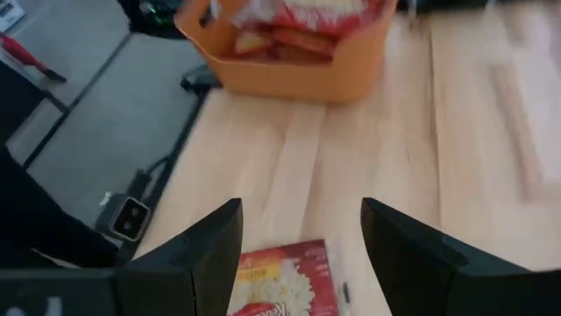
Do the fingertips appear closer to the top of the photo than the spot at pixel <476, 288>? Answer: Yes.
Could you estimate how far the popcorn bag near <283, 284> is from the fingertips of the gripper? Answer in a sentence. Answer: The Euclidean distance from the gripper fingertips to the popcorn bag near <283, 284> is 19.4 cm.
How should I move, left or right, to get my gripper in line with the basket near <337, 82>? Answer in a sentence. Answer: To bring the tool in line with the basket, nudge it right.
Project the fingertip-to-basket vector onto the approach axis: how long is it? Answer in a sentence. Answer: Projected onto the approach axis, the distance from the fingertips to the basket comes to 26.3 cm.
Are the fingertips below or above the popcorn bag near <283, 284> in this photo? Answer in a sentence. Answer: The fingertips appear above the popcorn bag near <283, 284> in the photo.
